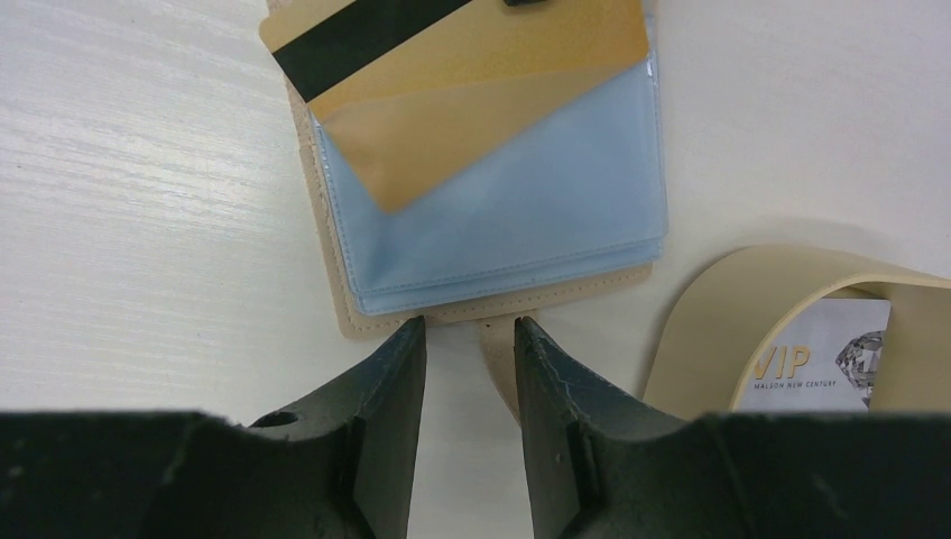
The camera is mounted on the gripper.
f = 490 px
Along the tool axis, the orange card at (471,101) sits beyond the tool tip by 0.032 meters.
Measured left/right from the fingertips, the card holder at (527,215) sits 0.017 meters right.
